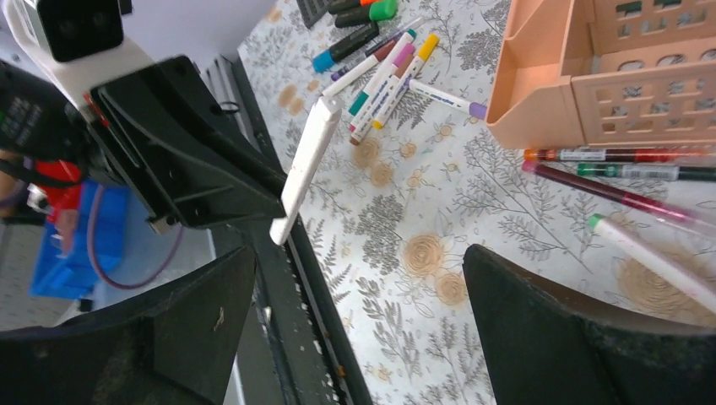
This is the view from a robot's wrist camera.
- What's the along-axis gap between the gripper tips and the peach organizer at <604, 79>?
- About 10.8 centimetres.
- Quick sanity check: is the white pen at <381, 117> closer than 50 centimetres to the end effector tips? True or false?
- True
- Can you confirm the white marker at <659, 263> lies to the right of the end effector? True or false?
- True
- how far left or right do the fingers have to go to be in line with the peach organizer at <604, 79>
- 14.1 centimetres to the right to line up with the peach organizer at <604, 79>.
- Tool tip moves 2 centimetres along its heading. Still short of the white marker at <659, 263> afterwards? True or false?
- True
